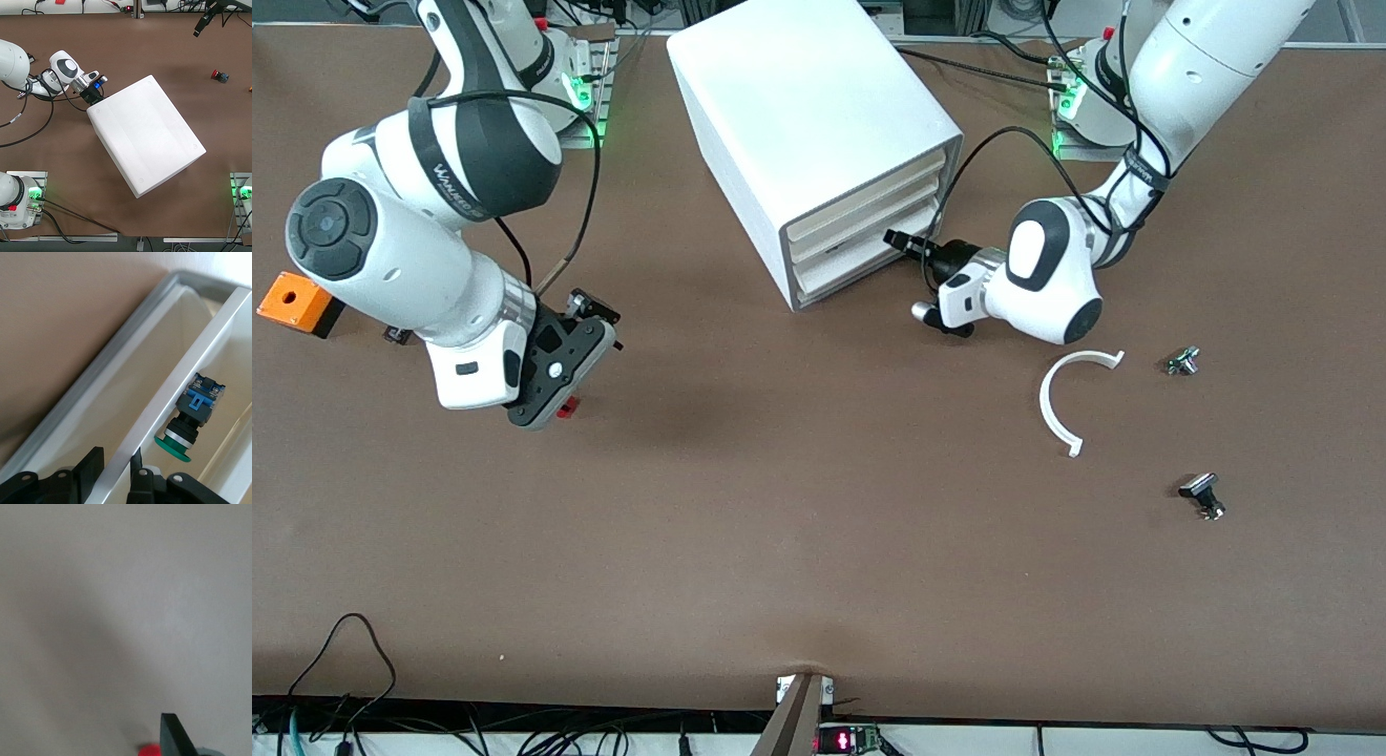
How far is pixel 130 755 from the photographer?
0.445 m

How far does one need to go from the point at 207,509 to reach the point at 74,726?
1.205ft

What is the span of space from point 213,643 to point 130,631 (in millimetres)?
118

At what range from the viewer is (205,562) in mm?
426

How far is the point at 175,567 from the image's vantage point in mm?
427

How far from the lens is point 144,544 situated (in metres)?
0.426

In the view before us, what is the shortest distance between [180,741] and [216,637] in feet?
1.068

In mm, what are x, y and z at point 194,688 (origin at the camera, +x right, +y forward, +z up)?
(96, 437, -82)

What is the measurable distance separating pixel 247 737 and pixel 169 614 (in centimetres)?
20.2

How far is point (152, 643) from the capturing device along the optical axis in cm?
43.4

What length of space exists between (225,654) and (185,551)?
154 millimetres

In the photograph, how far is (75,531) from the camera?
1.399 feet

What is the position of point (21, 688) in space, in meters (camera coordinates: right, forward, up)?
(-0.159, 0.442, -0.089)

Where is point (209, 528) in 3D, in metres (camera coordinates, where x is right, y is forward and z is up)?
(0.117, 0.423, 0.144)

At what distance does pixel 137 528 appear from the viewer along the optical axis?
425 millimetres

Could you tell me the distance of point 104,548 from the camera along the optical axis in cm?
42.7

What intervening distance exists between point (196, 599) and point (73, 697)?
227 millimetres

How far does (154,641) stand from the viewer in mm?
434
